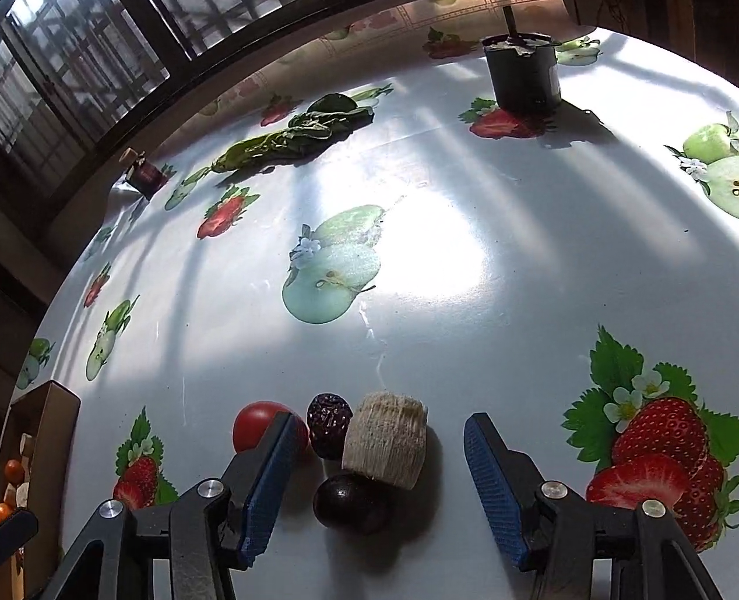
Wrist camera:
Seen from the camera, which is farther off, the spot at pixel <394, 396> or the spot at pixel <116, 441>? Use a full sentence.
Comparing how far the spot at pixel <394, 396> and the spot at pixel <116, 441> are from the camera, the farther is the spot at pixel <116, 441>.

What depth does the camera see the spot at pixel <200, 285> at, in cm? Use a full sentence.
Along the camera's viewing axis, the spot at pixel <200, 285> is 25.5 cm out.

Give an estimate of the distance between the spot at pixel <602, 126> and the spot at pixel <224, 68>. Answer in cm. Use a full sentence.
The segment joining the spot at pixel <602, 126> and the spot at pixel <224, 68> has a length of 120.3 cm.

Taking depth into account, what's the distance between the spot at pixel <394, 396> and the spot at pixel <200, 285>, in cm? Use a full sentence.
As the crow flies, the spot at pixel <394, 396> to the spot at pixel <200, 285> is 20.1 cm.

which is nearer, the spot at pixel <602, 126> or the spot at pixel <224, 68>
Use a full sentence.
Between the spot at pixel <602, 126> and the spot at pixel <224, 68>, the one that comes first in depth is the spot at pixel <602, 126>.

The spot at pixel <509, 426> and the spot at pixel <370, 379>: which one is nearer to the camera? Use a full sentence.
When the spot at pixel <509, 426> and the spot at pixel <370, 379> are compared by distance to the camera, the closer is the spot at pixel <509, 426>.

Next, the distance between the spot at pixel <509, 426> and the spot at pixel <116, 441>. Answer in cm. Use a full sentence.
A string stretched from the spot at pixel <509, 426> to the spot at pixel <116, 441> would measure 25.0 cm.

